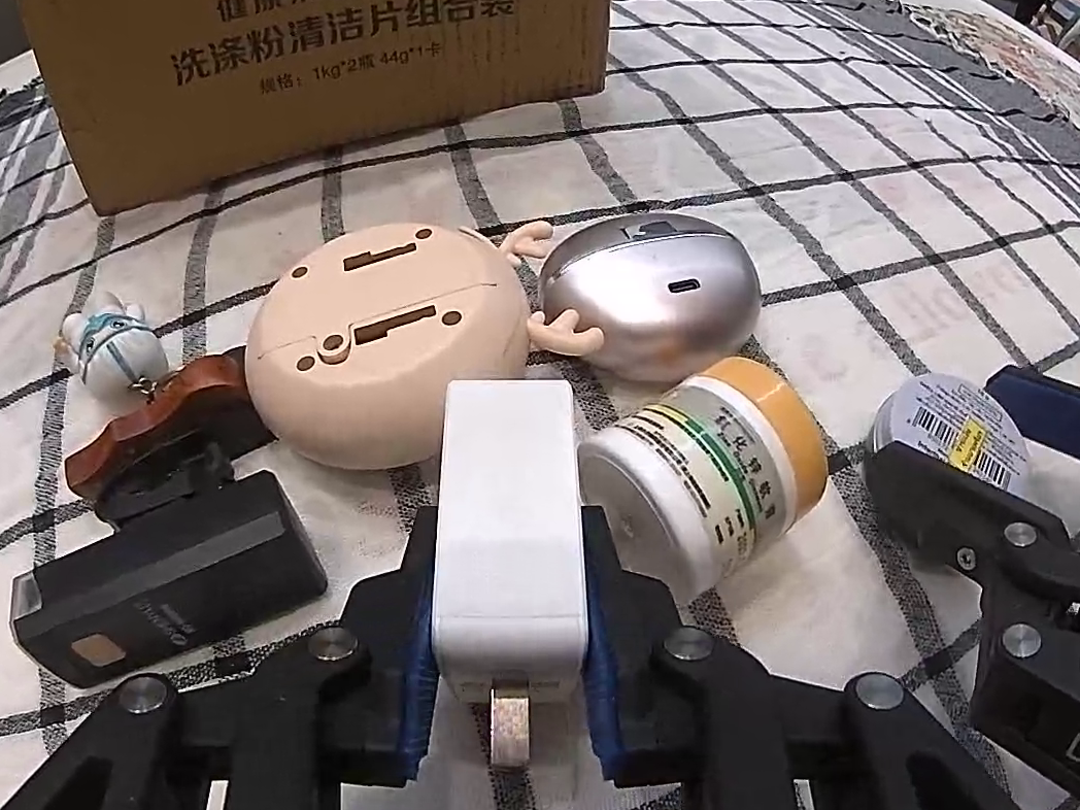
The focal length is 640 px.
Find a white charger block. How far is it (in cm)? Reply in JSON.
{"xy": [506, 616], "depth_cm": 8.4}
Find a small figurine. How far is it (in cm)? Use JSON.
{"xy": [116, 356], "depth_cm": 14.7}
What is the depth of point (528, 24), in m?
0.231
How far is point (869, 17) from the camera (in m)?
0.414
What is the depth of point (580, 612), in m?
0.085
